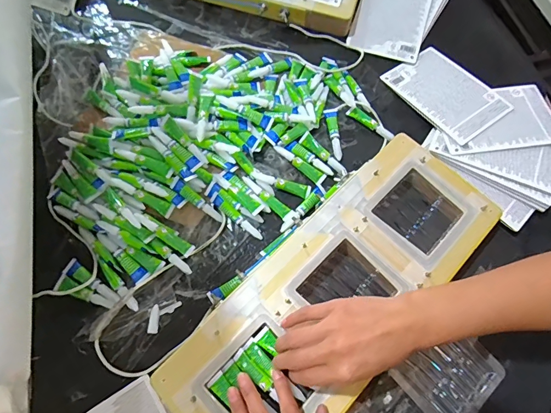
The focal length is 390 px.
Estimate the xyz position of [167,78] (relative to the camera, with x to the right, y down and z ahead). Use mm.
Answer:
(-153, -183, 566)

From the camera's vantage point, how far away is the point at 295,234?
1.558 ft

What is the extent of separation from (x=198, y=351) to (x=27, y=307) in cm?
16.2

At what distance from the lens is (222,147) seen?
51.2 cm

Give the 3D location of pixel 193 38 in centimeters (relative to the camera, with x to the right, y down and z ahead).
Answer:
(-13.0, -27.0, 63.2)

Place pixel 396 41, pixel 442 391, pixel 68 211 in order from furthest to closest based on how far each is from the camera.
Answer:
pixel 396 41, pixel 68 211, pixel 442 391

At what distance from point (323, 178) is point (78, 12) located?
47.2 cm

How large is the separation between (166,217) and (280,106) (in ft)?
0.70

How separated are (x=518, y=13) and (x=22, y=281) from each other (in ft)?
2.97

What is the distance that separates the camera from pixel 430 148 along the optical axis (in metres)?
0.54

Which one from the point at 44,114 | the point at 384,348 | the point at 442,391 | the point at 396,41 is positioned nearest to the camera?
the point at 384,348

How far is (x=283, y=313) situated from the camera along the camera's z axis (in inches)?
16.89

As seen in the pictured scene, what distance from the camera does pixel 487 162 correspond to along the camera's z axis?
20.34 inches

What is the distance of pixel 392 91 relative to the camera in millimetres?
590

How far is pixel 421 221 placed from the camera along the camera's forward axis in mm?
480

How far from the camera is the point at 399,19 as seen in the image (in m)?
0.62

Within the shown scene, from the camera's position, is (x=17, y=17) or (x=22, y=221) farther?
(x=17, y=17)

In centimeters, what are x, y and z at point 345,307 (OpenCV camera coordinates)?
(6.6, 9.5, 36.5)

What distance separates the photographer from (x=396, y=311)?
0.36m

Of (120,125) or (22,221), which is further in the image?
(120,125)

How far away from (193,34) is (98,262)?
38.6 cm

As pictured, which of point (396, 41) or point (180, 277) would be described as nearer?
point (180, 277)

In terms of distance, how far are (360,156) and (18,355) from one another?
1.440 feet
